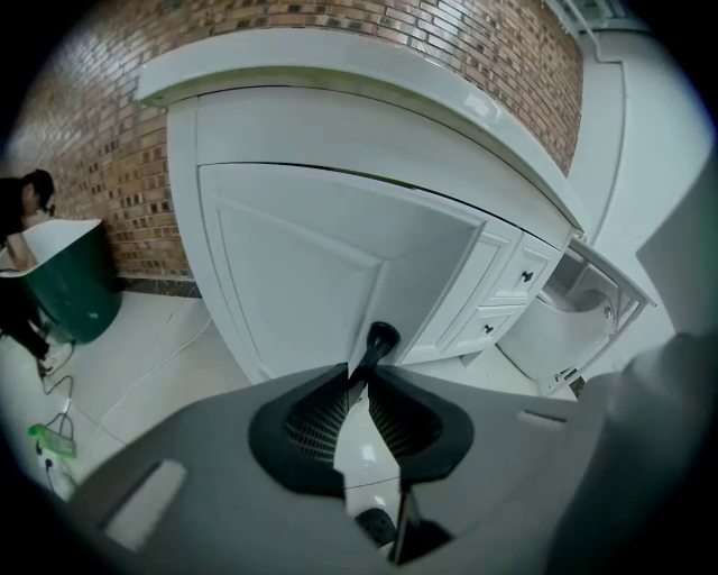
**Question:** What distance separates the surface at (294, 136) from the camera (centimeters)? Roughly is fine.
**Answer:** 15

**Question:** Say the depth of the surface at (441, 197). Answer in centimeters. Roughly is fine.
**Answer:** 22

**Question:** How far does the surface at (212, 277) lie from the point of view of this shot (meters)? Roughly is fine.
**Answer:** 0.23

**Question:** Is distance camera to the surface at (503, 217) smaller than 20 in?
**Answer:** yes

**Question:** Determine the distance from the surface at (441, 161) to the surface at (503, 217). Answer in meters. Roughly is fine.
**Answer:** 0.18

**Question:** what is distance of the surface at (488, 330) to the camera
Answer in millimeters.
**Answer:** 486

